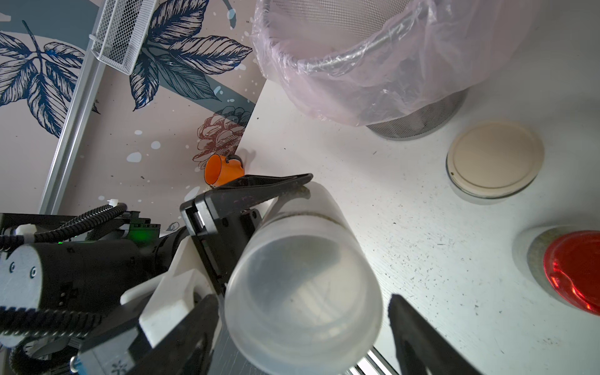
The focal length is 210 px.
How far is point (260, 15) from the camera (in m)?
0.25
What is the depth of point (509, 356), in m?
0.28
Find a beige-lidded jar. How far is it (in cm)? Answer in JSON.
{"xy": [495, 160], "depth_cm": 22.9}
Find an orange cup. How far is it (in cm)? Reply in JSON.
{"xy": [222, 170], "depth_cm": 59.2}
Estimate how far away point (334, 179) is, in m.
0.47
